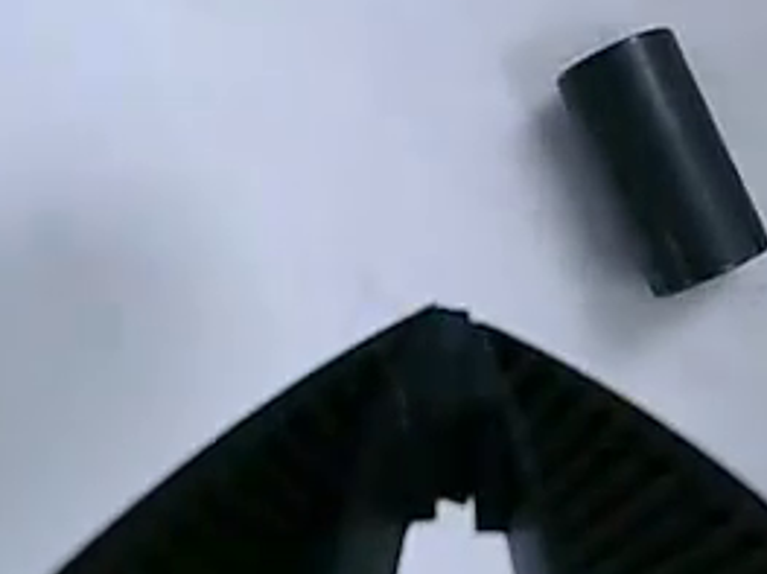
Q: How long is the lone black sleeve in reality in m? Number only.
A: 0.035
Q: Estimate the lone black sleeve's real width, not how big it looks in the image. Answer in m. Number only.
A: 0.017
